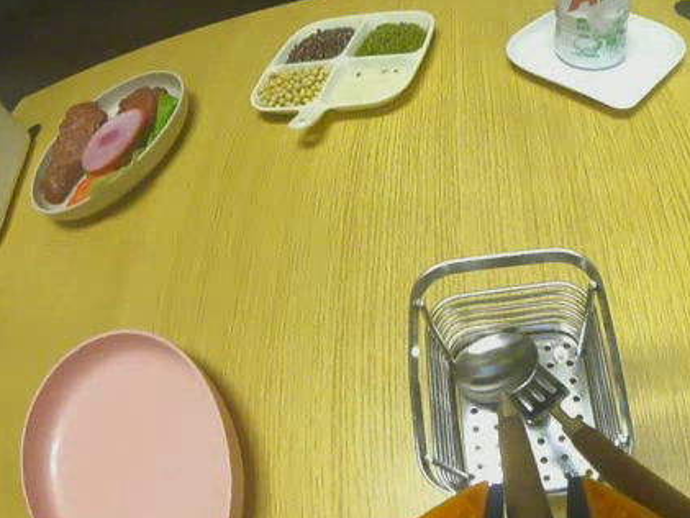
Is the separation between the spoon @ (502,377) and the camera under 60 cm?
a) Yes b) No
a
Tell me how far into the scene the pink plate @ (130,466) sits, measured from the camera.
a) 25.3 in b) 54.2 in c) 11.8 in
c
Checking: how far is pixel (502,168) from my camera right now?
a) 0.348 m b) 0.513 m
a
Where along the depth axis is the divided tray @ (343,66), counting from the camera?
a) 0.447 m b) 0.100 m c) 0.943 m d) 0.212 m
a
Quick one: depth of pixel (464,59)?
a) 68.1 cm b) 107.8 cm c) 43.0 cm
c
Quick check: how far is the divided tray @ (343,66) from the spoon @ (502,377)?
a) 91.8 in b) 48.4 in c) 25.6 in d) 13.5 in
d
